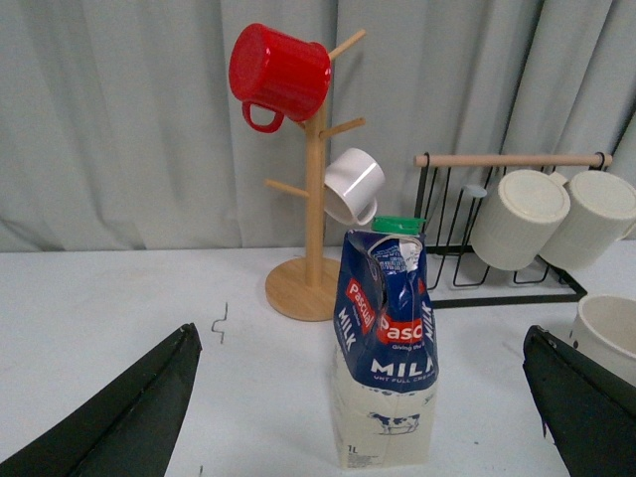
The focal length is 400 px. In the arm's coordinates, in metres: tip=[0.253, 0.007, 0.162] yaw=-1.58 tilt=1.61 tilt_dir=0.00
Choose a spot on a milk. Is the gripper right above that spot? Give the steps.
Milk: pixel (387, 348)
Spot straight below the gripper: below the picture
Offset right in the picture ≈ 0.035 m
Offset up in the picture ≈ 0.100 m
Picture right, in the arm's axes = (cos(yaw), sin(yaw)) = (cos(-1.58), sin(-1.58)) = (-0.009, -1.000)
Picture up, in the arm's axes = (-sin(yaw), cos(yaw)) = (1.000, -0.009)
Move = offset right × picture right + offset up × picture up = 0.035 × (-0.009, -1.000) + 0.100 × (1.000, -0.009) = (0.100, -0.036) m
Target = tip + move = (0.253, 0.007) + (0.100, -0.036) = (0.353, -0.029) m
Distance to move = √(0.100² + (-0.036)²) = 0.106 m
Lined up (within 0.02 m)? 0.106 ≥ 0.02, so no
